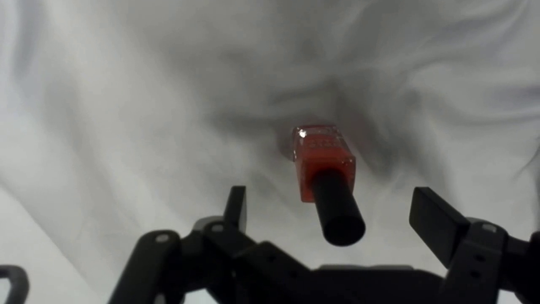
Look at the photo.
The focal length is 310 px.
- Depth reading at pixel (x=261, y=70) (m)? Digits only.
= 0.167
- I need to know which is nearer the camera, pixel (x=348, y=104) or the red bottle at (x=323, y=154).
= red bottle at (x=323, y=154)
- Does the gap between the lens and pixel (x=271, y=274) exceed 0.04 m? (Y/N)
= Y
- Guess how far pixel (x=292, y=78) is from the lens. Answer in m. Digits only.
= 0.168
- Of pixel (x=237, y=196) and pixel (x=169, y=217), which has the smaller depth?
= pixel (x=237, y=196)
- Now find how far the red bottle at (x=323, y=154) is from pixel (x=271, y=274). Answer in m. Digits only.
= 0.076
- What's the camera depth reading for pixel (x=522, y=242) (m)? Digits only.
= 0.115
